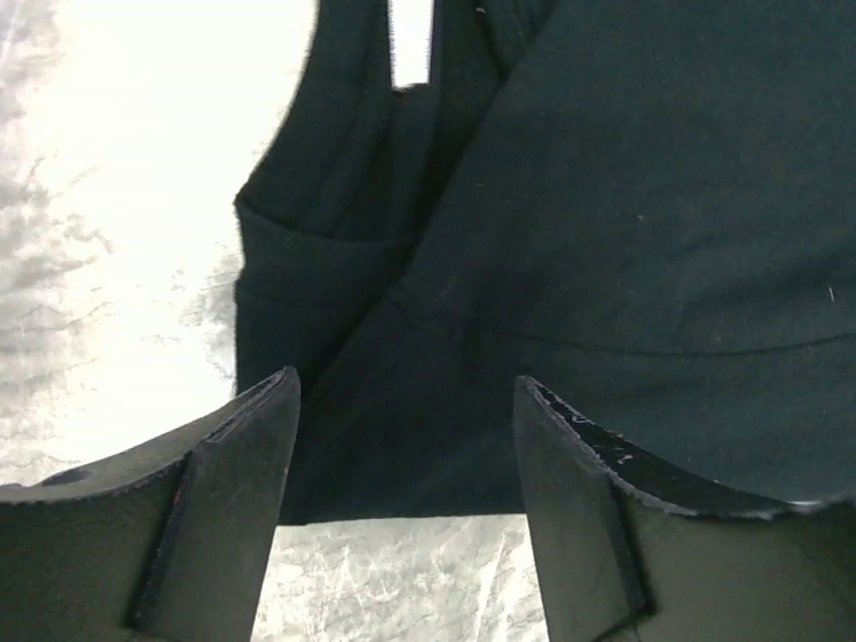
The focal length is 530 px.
(1) how much further does the gripper need to advance to be level with the black cloth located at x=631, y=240
a. 29 mm
b. 59 mm
c. 120 mm
d. 243 mm
Solution: b. 59 mm
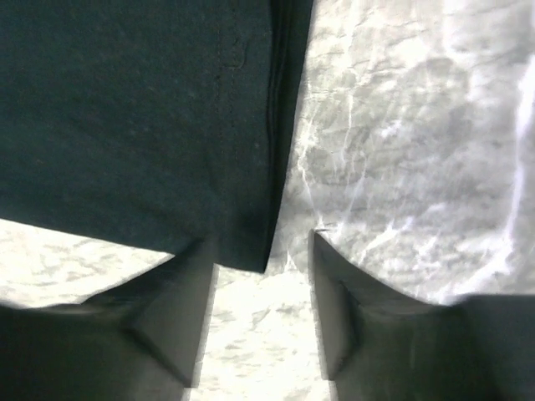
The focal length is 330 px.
(2) how much further does the gripper need to advance to be level with the black cloth located at x=149, y=110
a. 5 mm
b. 42 mm
c. 10 mm
d. 21 mm
Solution: b. 42 mm
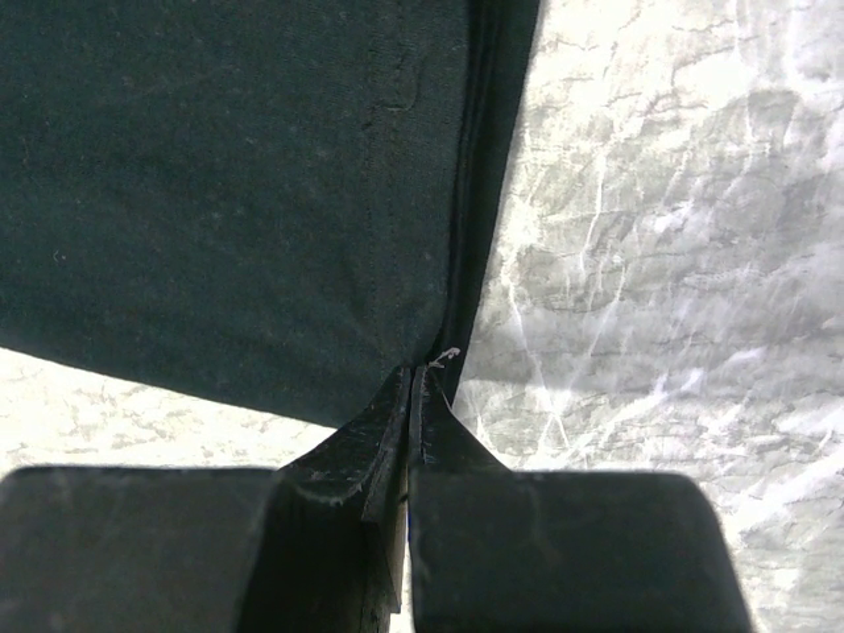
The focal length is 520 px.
(3) how much further does the gripper need to advance to be level with the black cloth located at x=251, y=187
a. 84 mm
b. 29 mm
c. 49 mm
Solution: b. 29 mm
